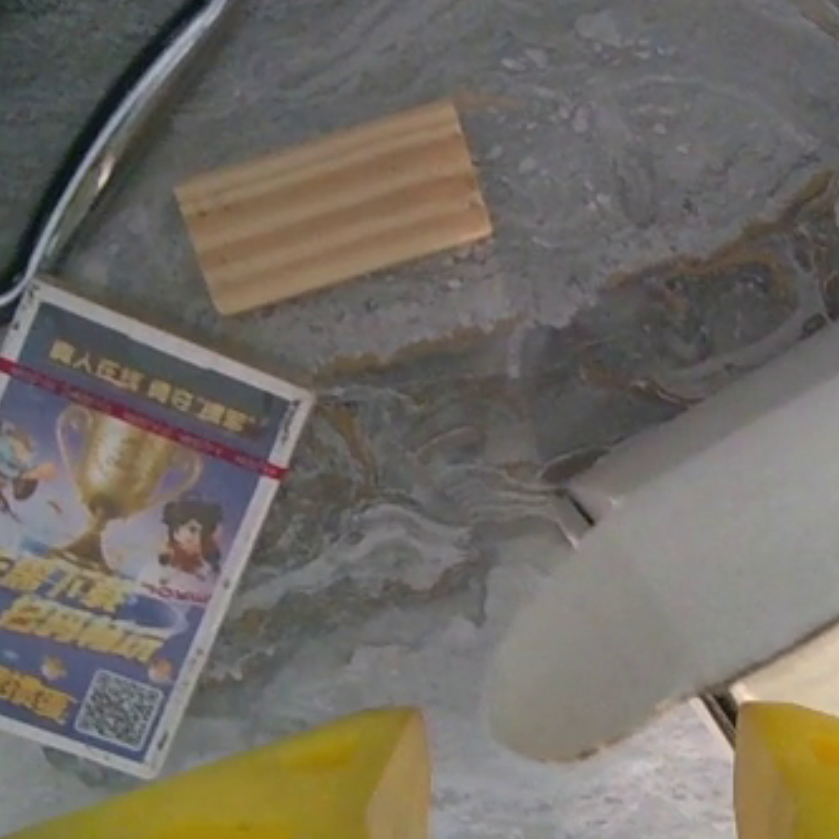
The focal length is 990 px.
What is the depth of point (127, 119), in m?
0.20
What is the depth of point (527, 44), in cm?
22.1
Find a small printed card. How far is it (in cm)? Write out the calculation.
Position in the image: (99, 527)
Endpoints: (12, 731), (173, 337)
Apparent size = √((173 - 12)² + (731 - 337)²) = 426 px
Actual size ≈ 8.7 cm
Distance = focal length × actual size / apparent size = 990 × 8.7 / 426 = 20.2 cm
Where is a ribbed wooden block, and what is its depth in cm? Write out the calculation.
Position in the image: (331, 205)
Endpoints: (195, 252), (475, 166)
Apparent size = √((475 - 195)² + (252 - 166)²) = 293 px
Actual size ≈ 6.0 cm
Distance = focal length × actual size / apparent size = 990 × 6.0 / 293 = 20.3 cm
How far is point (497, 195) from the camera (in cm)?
22.3
